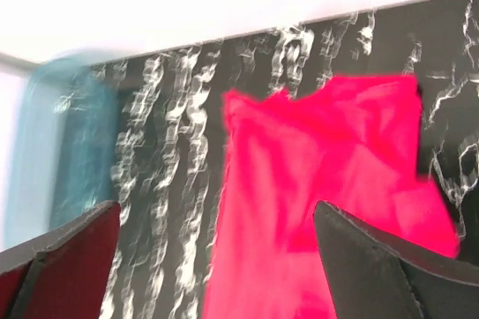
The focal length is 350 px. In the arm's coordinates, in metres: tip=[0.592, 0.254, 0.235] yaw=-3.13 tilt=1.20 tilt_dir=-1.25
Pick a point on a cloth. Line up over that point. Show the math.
Cloth: at (338, 145)
Going straight down, the gripper lands at: (363, 225)
Offset right in the image: about -0.013 m
Offset up in the image: about 0.075 m
Image right, in the arm's axes = (cos(yaw), sin(yaw)) = (cos(-3.13), sin(-3.13)) = (-1.000, -0.012)
Image up, in the arm's axes = (-sin(yaw), cos(yaw)) = (0.012, -1.000)
Move = offset right * image right + offset up * image up = -0.013 * (-1.000, -0.012) + 0.075 * (0.012, -1.000) = (0.014, -0.075) m
New position = tip + move = (0.592, 0.254) + (0.014, -0.075) = (0.606, 0.179) m
Length of the move = sqrt(0.014^2 + (-0.075)^2) = 0.076 m
Lined up already (within 0.02 m)? 0.076 >= 0.02, so no
